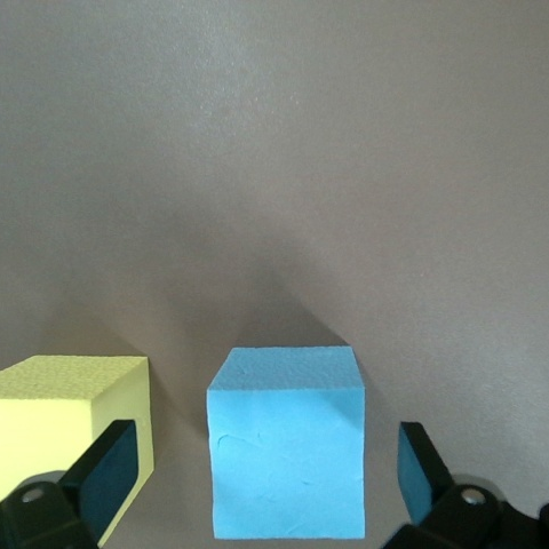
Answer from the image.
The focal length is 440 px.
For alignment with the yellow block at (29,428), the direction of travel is left.
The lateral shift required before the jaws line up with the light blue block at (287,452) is 0.7 cm right.
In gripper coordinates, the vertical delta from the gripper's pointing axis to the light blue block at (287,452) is 0.3 cm down.
